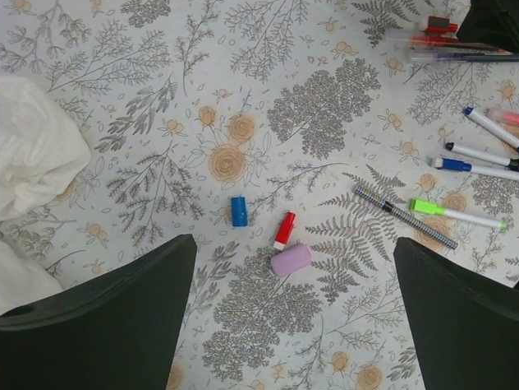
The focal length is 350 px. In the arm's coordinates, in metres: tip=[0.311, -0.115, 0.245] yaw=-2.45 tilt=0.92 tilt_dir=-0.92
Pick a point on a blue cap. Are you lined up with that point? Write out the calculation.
Blue cap: at (240, 222)
Going straight down, the gripper lands at: (287, 225)
Gap right in the picture ≈ -0.049 m
Gap up in the picture ≈ 0.003 m
Picture right, in the arm's axes = (cos(yaw), sin(yaw)) = (cos(-2.45), sin(-2.45)) = (-0.770, -0.638)
Picture up, in the arm's axes = (-sin(yaw), cos(yaw)) = (0.638, -0.770)
Move = gap right · picture right + gap up · picture up = -0.049 · (-0.770, -0.638) + 0.003 · (0.638, -0.770) = (0.040, 0.029) m
Target = tip + move = (0.311, -0.115) + (0.040, 0.029) = (0.351, -0.086) m
Distance to move = √(0.040² + 0.029²) = 0.049 m
Lined up (within 0.02 m)? 0.049 ≥ 0.02, so no
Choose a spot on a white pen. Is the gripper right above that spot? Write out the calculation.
White pen: at (448, 164)
Going straight down, the gripper lands at: (287, 225)
Gap right in the picture ≈ 0.173 m
Gap up in the picture ≈ 0.066 m
Picture right, in the arm's axes = (cos(yaw), sin(yaw)) = (cos(-2.45), sin(-2.45)) = (-0.770, -0.638)
Picture up, in the arm's axes = (-sin(yaw), cos(yaw)) = (0.638, -0.770)
Move = gap right · picture right + gap up · picture up = 0.173 · (-0.770, -0.638) + 0.066 · (0.638, -0.770) = (-0.091, -0.161) m
Target = tip + move = (0.311, -0.115) + (-0.091, -0.161) = (0.220, -0.276) m
Distance to move = √((-0.091)² + (-0.161)²) = 0.185 m
Lined up (within 0.02 m)? 0.185 ≥ 0.02, so no
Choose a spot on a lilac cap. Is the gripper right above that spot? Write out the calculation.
Lilac cap: at (293, 259)
Going straight down, the gripper lands at: (287, 225)
Gap right in the picture ≈ 0.006 m
Gap up in the picture ≈ -0.035 m
Picture right, in the arm's axes = (cos(yaw), sin(yaw)) = (cos(-2.45), sin(-2.45)) = (-0.770, -0.638)
Picture up, in the arm's axes = (-sin(yaw), cos(yaw)) = (0.638, -0.770)
Move = gap right · picture right + gap up · picture up = 0.006 · (-0.770, -0.638) + (-0.035) · (0.638, -0.770) = (-0.027, 0.023) m
Target = tip + move = (0.311, -0.115) + (-0.027, 0.023) = (0.284, -0.092) m
Distance to move = √((-0.027)² + 0.023²) = 0.035 m
Lined up (within 0.02 m)? 0.035 ≥ 0.02, so no
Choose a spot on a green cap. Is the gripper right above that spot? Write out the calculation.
Green cap: at (424, 206)
Going straight down, the gripper lands at: (287, 225)
Gap right in the picture ≈ 0.146 m
Gap up in the picture ≈ 0.022 m
Picture right, in the arm's axes = (cos(yaw), sin(yaw)) = (cos(-2.45), sin(-2.45)) = (-0.770, -0.638)
Picture up, in the arm's axes = (-sin(yaw), cos(yaw)) = (0.638, -0.770)
Move = gap right · picture right + gap up · picture up = 0.146 · (-0.770, -0.638) + 0.022 · (0.638, -0.770) = (-0.098, -0.110) m
Target = tip + move = (0.311, -0.115) + (-0.098, -0.110) = (0.213, -0.225) m
Distance to move = √((-0.098)² + (-0.110)²) = 0.147 m
Lined up (within 0.02 m)? 0.147 ≥ 0.02, so no
